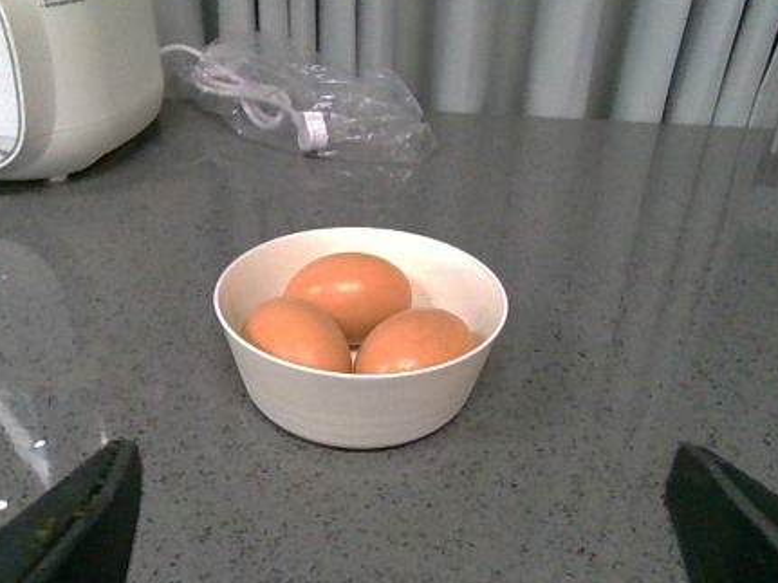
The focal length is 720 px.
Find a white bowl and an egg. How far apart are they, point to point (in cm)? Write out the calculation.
White bowl: at (361, 412), depth ≈ 25.5 cm
Egg: at (410, 340), depth ≈ 26.5 cm
Difference in the image plane ≈ 3.1 cm
Depth difference = 26.5 - 25.5 = 1.0 cm
Distance = √(difference in the image plane² + depth difference²) = √(3.1² + 1.0²) = 3.3 cm
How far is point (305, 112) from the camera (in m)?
0.565
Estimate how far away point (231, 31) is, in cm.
67.1
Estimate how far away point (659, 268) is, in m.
0.414
